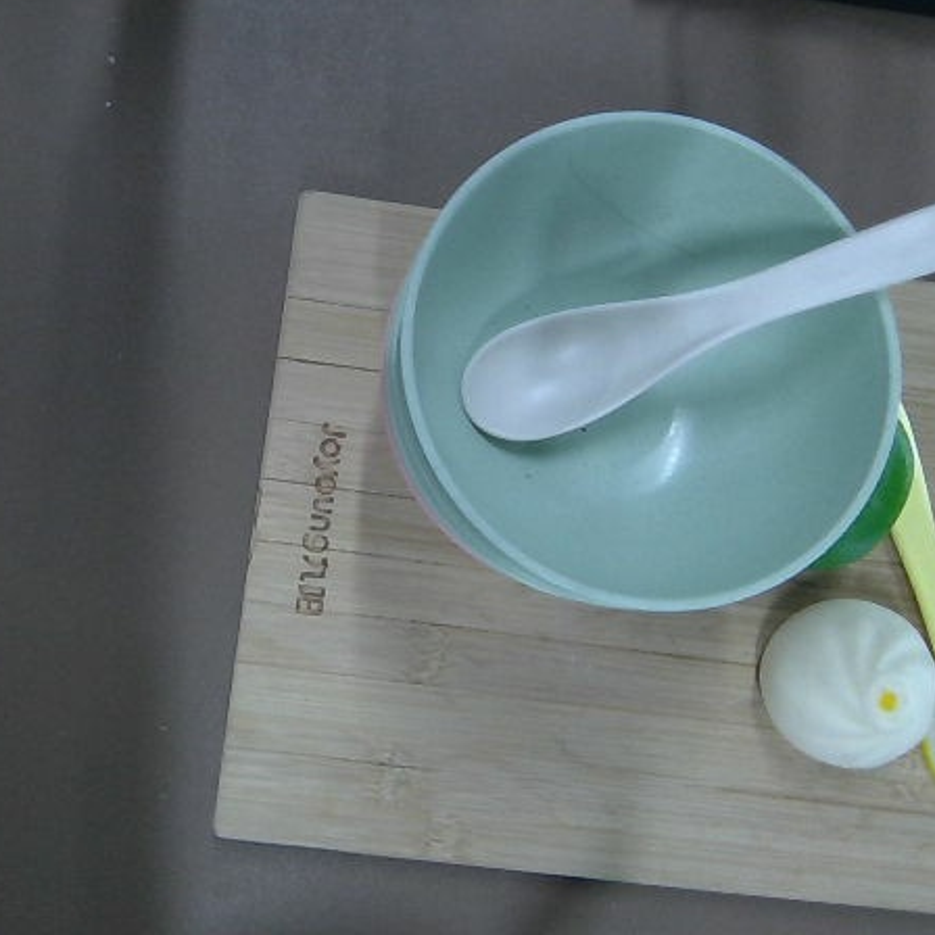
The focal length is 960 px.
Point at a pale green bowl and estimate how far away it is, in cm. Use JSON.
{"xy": [716, 485], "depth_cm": 29.6}
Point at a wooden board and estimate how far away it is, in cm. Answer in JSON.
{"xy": [451, 714], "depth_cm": 35.7}
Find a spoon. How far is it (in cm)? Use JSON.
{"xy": [558, 370], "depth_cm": 29.7}
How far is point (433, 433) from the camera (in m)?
0.287
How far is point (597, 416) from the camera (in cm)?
29.4
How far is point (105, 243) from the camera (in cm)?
36.4
